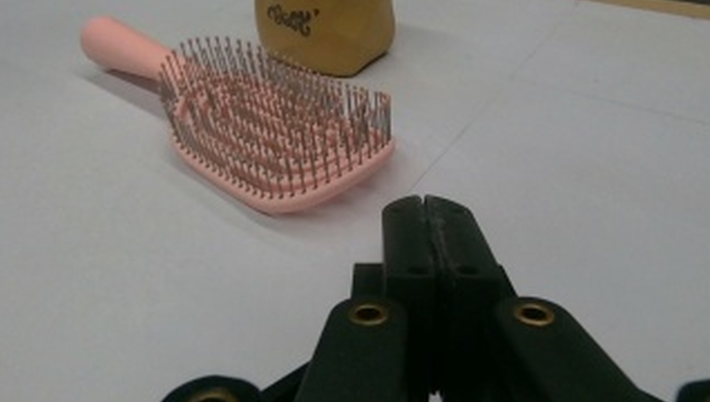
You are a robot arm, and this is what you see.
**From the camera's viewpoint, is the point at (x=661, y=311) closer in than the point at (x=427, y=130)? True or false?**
true

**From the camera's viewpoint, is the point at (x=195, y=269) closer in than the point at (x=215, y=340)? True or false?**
false

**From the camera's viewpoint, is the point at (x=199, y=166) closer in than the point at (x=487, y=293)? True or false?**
false

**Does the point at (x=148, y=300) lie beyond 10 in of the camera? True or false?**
false

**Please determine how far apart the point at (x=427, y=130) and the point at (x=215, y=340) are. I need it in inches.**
5.6

